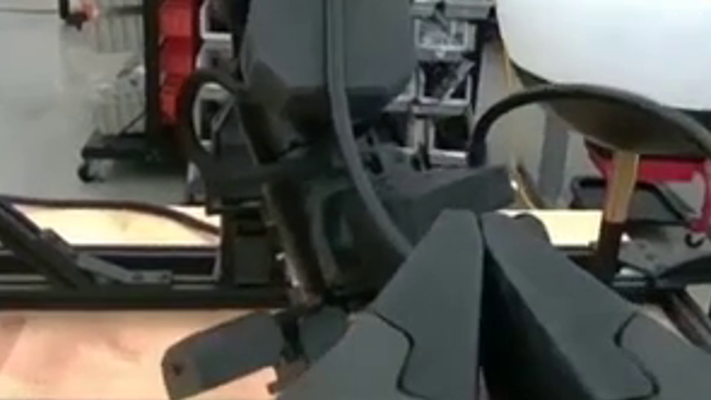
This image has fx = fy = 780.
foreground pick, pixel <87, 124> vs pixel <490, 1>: pixel <490, 1>
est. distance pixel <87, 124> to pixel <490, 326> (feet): 10.6
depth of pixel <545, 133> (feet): 9.4
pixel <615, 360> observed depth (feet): 0.2
